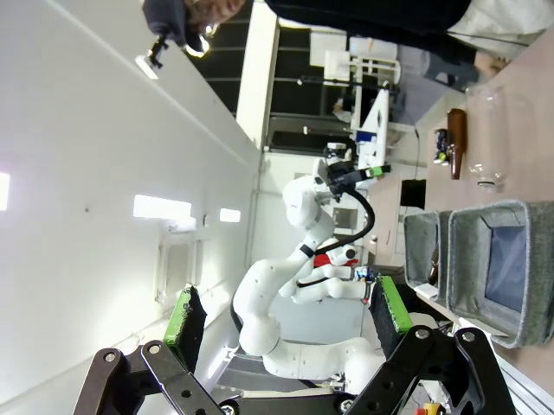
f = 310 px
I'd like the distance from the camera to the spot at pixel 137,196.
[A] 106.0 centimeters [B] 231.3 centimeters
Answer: [B]
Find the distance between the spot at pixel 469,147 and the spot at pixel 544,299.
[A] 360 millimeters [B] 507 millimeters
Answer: [B]
